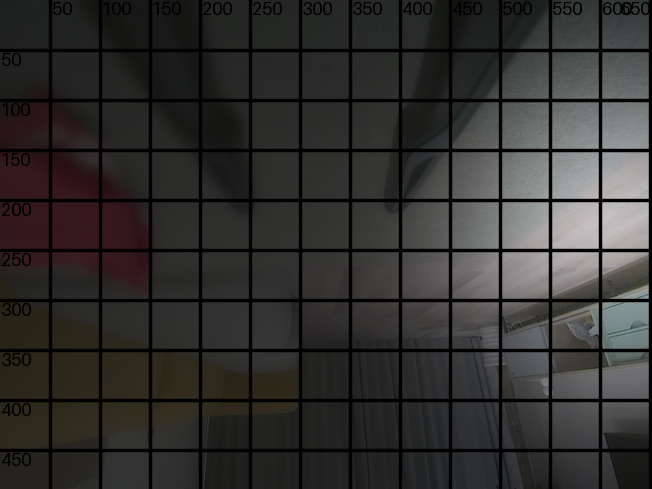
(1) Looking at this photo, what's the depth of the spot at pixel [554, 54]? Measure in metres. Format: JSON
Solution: {"result_m": 0.19}
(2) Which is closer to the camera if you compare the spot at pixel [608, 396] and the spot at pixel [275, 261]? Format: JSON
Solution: {"result": "spot at pixel [275, 261]"}
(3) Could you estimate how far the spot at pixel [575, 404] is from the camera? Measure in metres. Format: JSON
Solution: {"result_m": 2.42}
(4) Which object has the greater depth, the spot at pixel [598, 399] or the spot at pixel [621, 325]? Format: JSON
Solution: {"result": "spot at pixel [598, 399]"}
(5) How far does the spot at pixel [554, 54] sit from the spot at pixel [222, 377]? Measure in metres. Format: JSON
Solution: {"result_m": 2.81}
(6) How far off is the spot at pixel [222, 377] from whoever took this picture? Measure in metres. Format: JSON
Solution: {"result_m": 2.58}
